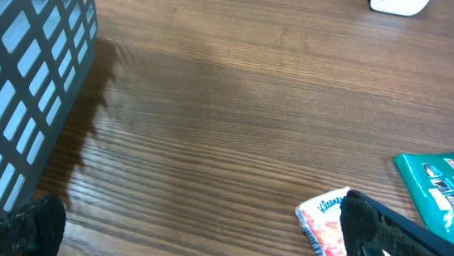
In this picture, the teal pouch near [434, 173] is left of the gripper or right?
right

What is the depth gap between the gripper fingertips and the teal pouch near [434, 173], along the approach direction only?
~15.3 cm

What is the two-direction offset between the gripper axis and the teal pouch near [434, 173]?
24.3 cm to the right, 11.0 cm down

